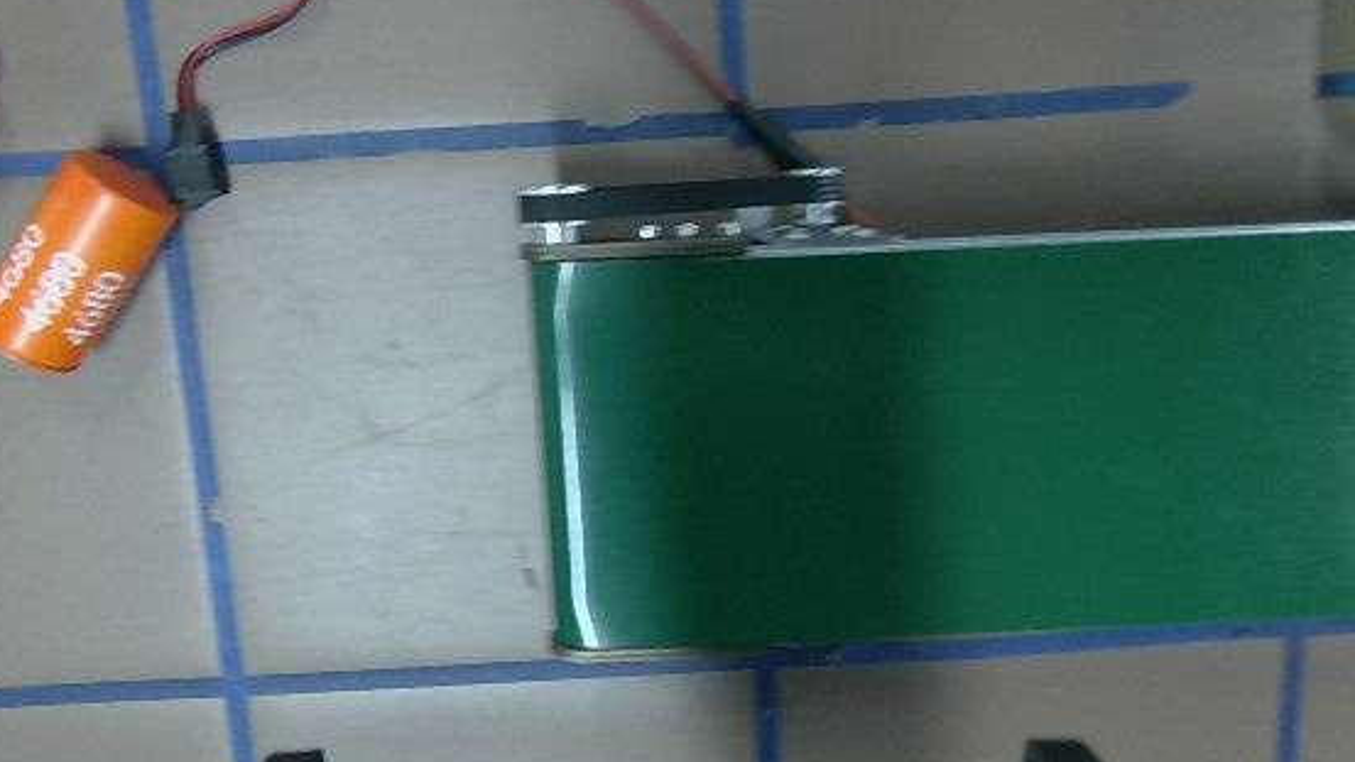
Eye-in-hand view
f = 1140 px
Question: Checking: how far is the black connector located at (192, 160) from my camera right now? Tell me briefly.
Answer: I'd estimate 447 mm.

Question: What's the length of the vector from the black connector located at (192, 160) to the orange cylinder located at (89, 241)? Tell me briefly.
Answer: They're about 51 mm apart.

Question: Can u tell how long the orange cylinder located at (89, 241) is
Tell me briefly.
Answer: 86 mm end to end.

